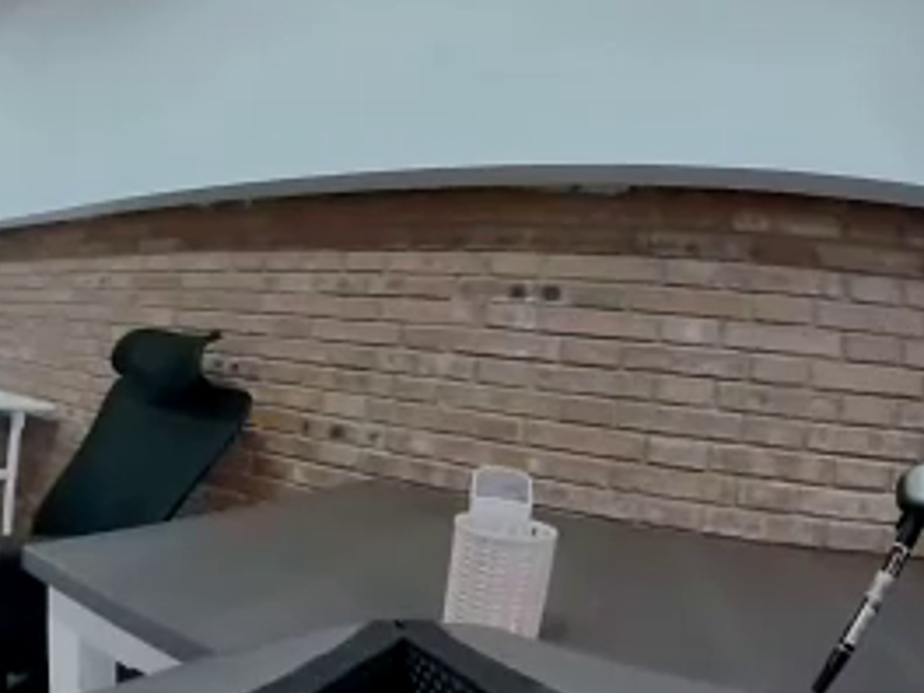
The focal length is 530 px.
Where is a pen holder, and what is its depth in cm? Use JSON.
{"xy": [502, 565], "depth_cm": 40.0}
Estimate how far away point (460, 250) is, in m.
1.195
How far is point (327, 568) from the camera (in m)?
0.574
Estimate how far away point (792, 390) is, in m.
0.887
